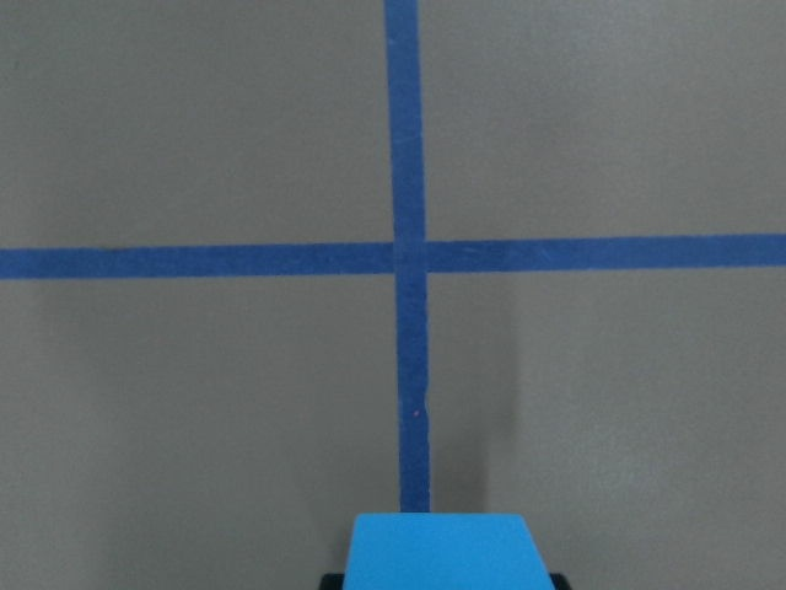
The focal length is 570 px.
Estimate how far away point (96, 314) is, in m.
0.183
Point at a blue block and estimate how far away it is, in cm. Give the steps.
Pixel: (415, 550)
Opposite edges: (350, 551), (537, 551)
Apparent size = 537 - 350 = 187 px
Physical size ≈ 4.7 cm
Depth = focal length · physical size / apparent size = 570 · 4.7 / 187 = 14.3 cm
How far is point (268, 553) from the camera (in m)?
0.189
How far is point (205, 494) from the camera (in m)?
0.188
